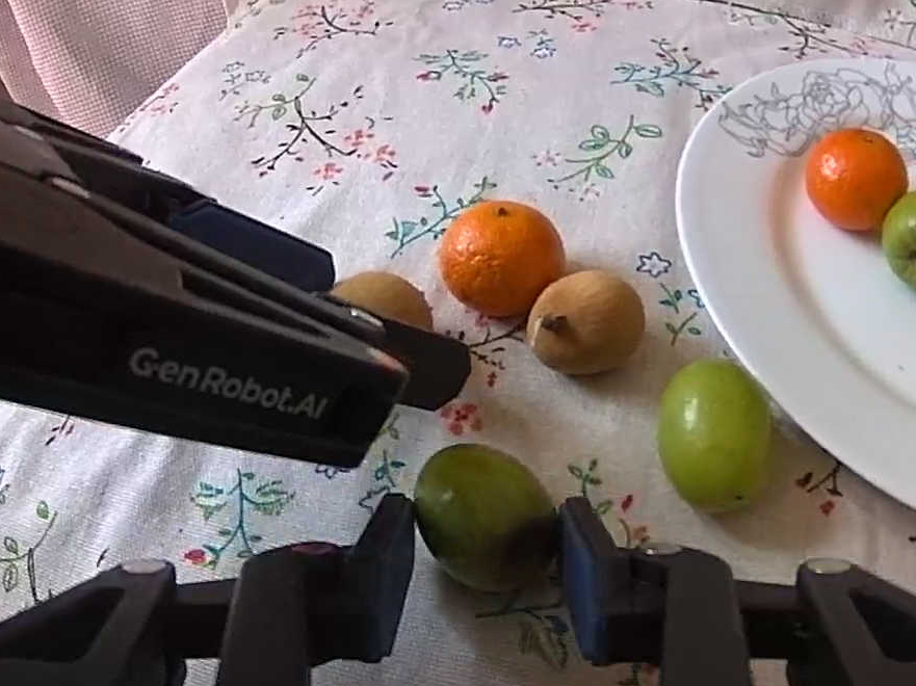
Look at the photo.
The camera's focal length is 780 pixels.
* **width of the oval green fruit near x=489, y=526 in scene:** 0.024 m
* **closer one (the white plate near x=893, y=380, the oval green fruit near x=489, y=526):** the oval green fruit
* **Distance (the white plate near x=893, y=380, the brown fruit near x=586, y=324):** 0.084 m
